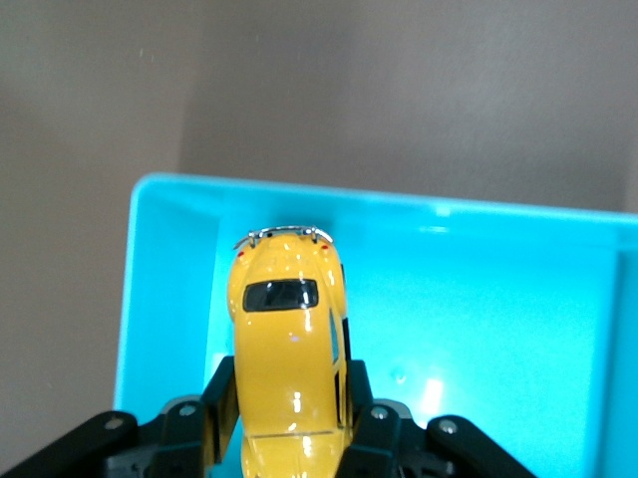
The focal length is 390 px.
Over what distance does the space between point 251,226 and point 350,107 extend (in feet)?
0.390

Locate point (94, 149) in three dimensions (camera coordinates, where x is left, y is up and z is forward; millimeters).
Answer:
(187, 75, 316)

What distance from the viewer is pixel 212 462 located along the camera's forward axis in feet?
0.389

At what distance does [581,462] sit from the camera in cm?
27.3

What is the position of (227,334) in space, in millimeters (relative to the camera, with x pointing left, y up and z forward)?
(72, -72, 296)

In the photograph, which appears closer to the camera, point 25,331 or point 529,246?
point 529,246

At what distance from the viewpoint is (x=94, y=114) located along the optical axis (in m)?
0.316

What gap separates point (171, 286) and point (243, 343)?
127 mm

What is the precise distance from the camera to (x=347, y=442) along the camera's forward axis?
0.142 metres

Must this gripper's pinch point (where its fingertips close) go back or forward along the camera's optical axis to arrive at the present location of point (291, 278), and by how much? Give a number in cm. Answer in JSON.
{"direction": "back", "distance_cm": 2.6}

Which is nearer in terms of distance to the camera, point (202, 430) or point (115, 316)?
point (202, 430)

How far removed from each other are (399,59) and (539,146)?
12.2cm

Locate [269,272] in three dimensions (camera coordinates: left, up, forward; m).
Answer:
(0.019, -0.011, 0.139)

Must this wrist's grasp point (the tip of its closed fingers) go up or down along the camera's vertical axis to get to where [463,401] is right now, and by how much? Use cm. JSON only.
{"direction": "down", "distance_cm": 5.9}

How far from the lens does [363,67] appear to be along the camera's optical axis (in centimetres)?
29.2

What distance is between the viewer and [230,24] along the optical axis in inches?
11.94

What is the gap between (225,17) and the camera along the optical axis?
304 millimetres

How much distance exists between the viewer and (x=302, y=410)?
5.31 inches

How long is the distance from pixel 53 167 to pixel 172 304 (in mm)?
181

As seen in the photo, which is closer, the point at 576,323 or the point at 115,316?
the point at 576,323

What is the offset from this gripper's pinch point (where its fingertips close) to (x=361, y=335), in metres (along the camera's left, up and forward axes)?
(-0.041, -0.011, 0.127)

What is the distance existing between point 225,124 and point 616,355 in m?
0.332

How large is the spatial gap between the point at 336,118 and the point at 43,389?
0.329 m

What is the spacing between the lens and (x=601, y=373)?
10.69 inches

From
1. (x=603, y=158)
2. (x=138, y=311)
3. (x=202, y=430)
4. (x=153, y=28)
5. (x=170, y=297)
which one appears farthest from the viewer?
(x=153, y=28)

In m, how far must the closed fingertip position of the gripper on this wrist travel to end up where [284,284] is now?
0.052

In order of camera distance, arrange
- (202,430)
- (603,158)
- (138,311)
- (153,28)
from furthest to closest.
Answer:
1. (153,28)
2. (603,158)
3. (138,311)
4. (202,430)
